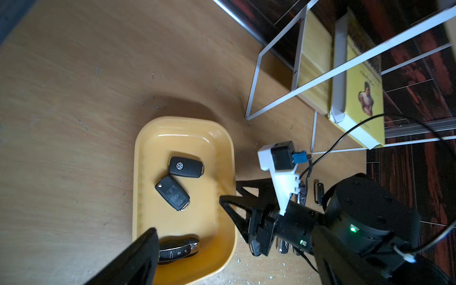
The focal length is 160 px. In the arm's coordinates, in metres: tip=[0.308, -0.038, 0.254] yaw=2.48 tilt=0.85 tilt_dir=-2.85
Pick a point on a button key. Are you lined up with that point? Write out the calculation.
Button key: pixel (172, 192)
Where the gripper would land if lowered straight down: (162, 196)
Error right in the image ≈ 0.016 m
Error up in the image ≈ 0.006 m
Image right, in the arm's axes = (cos(yaw), sin(yaw)) = (cos(2.48), sin(2.48)) = (-0.789, 0.614)
Image up, in the arm's axes = (-sin(yaw), cos(yaw)) = (-0.614, -0.789)
Move = error right · image right + error up · image up = 0.016 · (-0.789, 0.614) + 0.006 · (-0.614, -0.789) = (-0.016, 0.005) m
Target = tip + move = (0.308, -0.038) + (-0.016, 0.005) = (0.292, -0.033) m
Distance to move = √((-0.016)² + 0.005²) = 0.017 m
Lined up (within 0.02 m)? 0.017 < 0.02, so yes
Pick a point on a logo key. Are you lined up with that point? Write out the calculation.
Logo key: pixel (185, 166)
Where the gripper would land if lowered straight down: (162, 196)
Error right in the image ≈ 0.037 m
Error up in the image ≈ 0.050 m
Image right, in the arm's axes = (cos(yaw), sin(yaw)) = (cos(2.48), sin(2.48)) = (-0.789, 0.614)
Image up, in the arm's axes = (-sin(yaw), cos(yaw)) = (-0.614, -0.789)
Move = error right · image right + error up · image up = 0.037 · (-0.789, 0.614) + 0.050 · (-0.614, -0.789) = (-0.060, -0.017) m
Target = tip + move = (0.308, -0.038) + (-0.060, -0.017) = (0.248, -0.055) m
Distance to move = √((-0.060)² + (-0.017)²) = 0.062 m
Lined up (within 0.02 m)? 0.062 ≥ 0.02, so no
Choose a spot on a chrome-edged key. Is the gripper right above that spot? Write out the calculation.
Chrome-edged key: pixel (177, 249)
Where the gripper would land if lowered straight down: (162, 196)
Error right in the image ≈ 0.030 m
Error up in the image ≈ -0.086 m
Image right, in the arm's axes = (cos(yaw), sin(yaw)) = (cos(2.48), sin(2.48)) = (-0.789, 0.614)
Image up, in the arm's axes = (-sin(yaw), cos(yaw)) = (-0.614, -0.789)
Move = error right · image right + error up · image up = 0.030 · (-0.789, 0.614) + (-0.086) · (-0.614, -0.789) = (0.029, 0.086) m
Target = tip + move = (0.308, -0.038) + (0.029, 0.086) = (0.337, 0.048) m
Distance to move = √(0.029² + 0.086²) = 0.091 m
Lined up (within 0.02 m)? 0.091 ≥ 0.02, so no
